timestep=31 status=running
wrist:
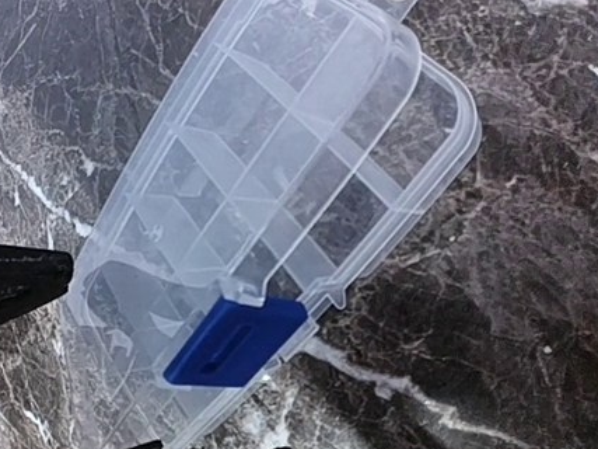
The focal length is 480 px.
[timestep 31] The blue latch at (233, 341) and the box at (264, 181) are 0.052 m apart.
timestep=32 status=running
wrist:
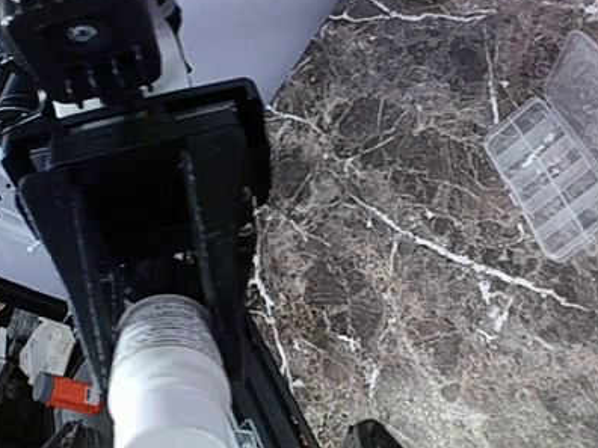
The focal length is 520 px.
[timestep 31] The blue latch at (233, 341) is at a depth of 0.088 m.
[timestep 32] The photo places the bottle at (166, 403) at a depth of 0.116 m.
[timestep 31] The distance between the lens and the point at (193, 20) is 0.145 m.
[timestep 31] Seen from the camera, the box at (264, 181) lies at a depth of 0.128 m.
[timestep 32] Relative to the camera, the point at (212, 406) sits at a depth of 0.122 m.
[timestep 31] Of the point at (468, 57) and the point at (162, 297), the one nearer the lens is the point at (468, 57).
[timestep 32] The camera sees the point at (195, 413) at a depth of 0.115 m.
